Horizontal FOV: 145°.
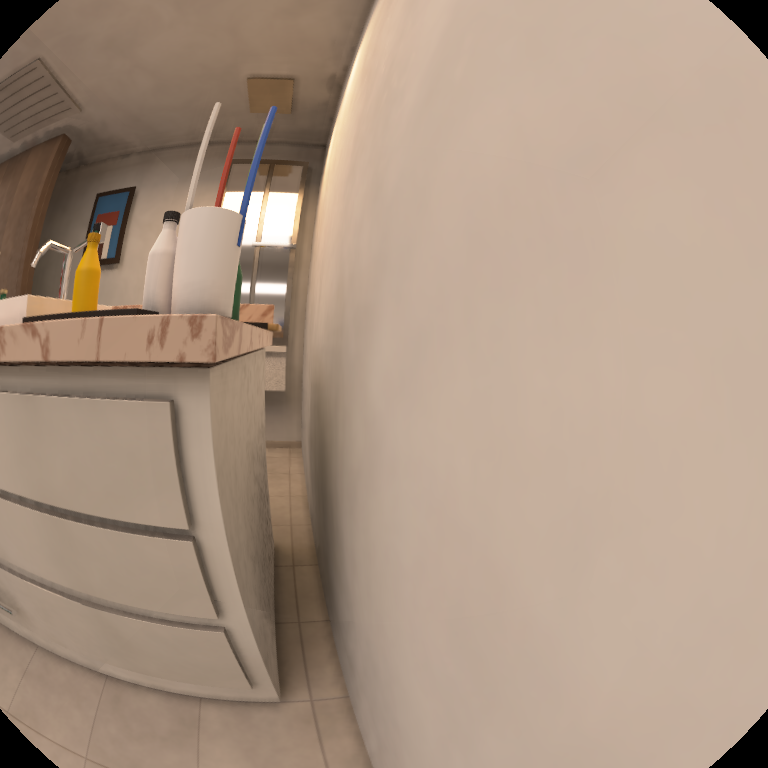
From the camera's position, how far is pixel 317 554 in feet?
3.452

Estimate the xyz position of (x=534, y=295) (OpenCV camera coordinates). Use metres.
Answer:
(0.052, -0.031, 0.094)

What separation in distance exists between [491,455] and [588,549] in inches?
2.24

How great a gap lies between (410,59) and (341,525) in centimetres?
66.5

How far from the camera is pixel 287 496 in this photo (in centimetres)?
158.0

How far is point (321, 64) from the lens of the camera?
1056mm

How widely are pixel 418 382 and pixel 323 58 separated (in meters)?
2.101

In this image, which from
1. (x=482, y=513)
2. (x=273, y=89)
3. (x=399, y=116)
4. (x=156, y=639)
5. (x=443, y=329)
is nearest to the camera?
(x=482, y=513)

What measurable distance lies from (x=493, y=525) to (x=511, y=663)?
0.217ft

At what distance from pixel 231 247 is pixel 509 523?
0.373 m

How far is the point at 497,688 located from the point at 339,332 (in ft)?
1.655

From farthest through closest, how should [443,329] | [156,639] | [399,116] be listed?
[156,639]
[399,116]
[443,329]

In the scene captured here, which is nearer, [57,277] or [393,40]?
[393,40]

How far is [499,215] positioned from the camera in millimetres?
108

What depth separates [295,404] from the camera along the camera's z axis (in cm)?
231.3

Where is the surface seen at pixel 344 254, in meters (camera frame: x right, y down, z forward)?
(-0.070, -0.231, 0.505)

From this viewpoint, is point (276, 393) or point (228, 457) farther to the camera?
point (276, 393)

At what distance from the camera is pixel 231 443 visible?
44.6 cm

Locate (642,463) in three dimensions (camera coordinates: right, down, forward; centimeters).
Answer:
(6.4, 2.0, 5.4)

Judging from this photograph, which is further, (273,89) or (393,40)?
(273,89)

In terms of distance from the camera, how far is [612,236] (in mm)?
60

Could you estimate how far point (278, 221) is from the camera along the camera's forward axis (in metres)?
1.940

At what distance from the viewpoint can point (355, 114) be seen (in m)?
0.540
